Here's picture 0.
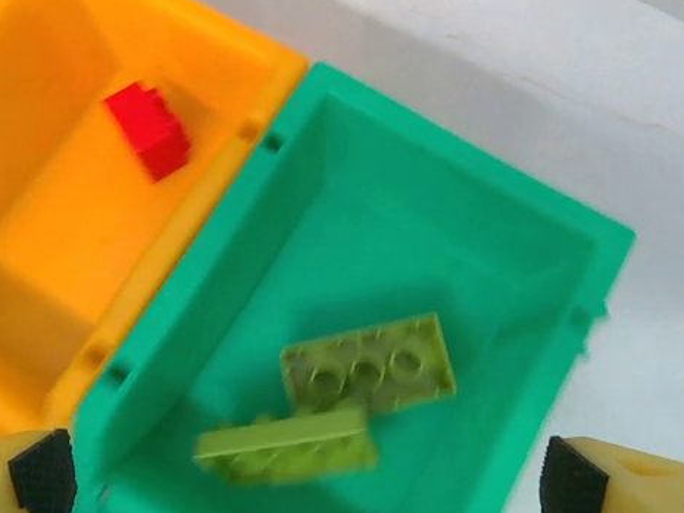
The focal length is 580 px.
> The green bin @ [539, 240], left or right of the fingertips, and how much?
right 8.0 cm
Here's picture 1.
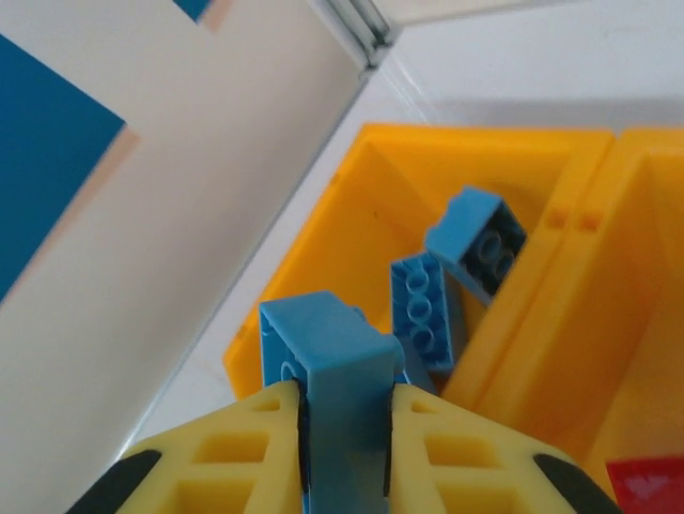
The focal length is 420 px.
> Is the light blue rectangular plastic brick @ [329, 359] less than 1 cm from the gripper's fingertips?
no
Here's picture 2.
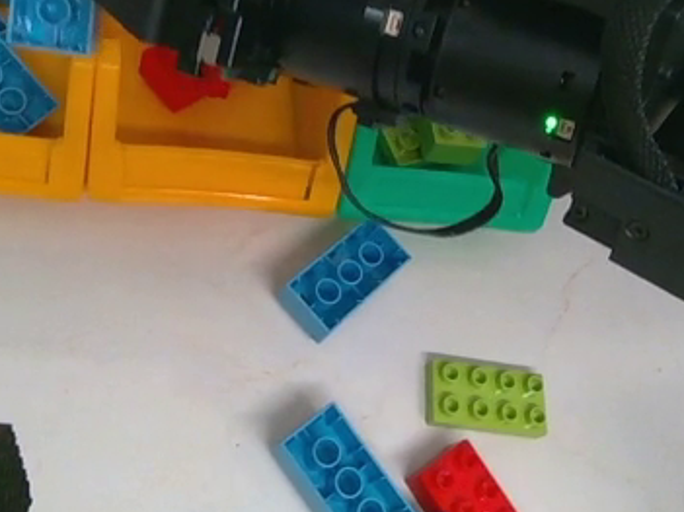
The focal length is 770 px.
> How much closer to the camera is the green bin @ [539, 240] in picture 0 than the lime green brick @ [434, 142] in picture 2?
22.2 cm
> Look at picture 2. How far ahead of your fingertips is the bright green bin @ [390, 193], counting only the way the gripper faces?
27.3 cm
